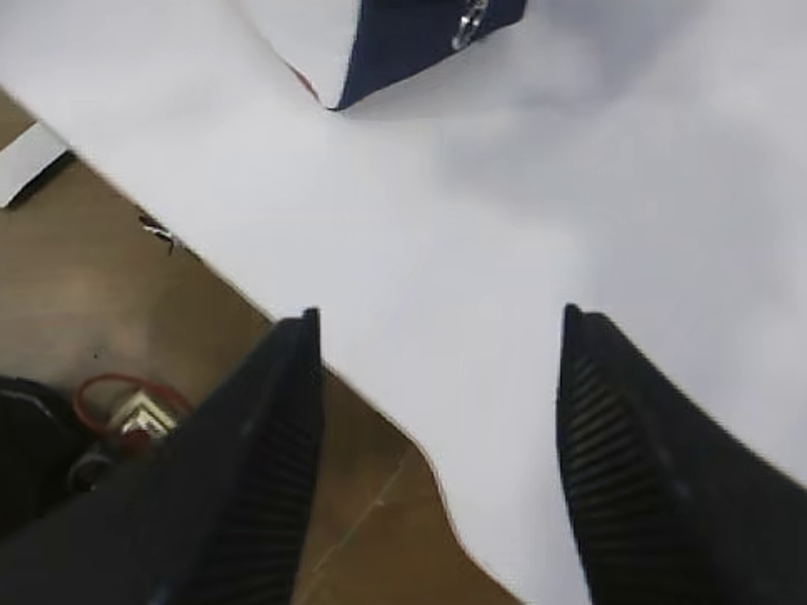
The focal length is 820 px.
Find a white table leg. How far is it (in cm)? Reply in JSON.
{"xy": [37, 149], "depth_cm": 114.6}
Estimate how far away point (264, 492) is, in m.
0.088
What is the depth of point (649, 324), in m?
0.436
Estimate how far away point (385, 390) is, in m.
0.407
